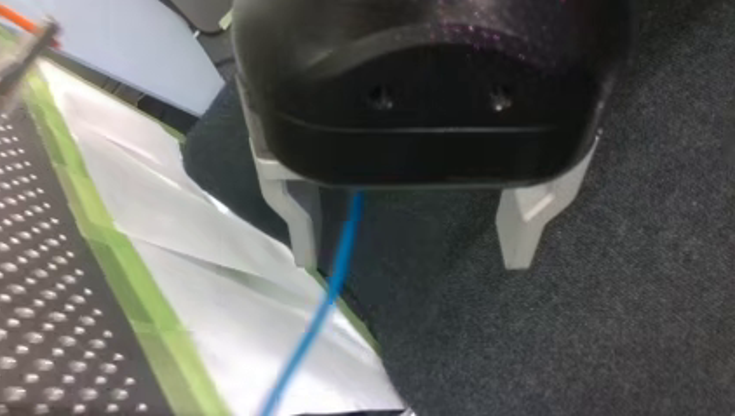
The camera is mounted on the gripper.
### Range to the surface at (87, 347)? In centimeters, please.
That's 31.7 centimeters.

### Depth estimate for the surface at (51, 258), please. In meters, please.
Its depth is about 0.364 meters.

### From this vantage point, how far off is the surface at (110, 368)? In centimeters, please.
I'd estimate 31.9 centimeters.

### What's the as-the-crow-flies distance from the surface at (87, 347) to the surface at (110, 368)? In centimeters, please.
Estimated: 1.8 centimeters.

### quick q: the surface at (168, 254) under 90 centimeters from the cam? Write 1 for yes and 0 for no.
1

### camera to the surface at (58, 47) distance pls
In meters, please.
Somewhere near 0.786 meters.

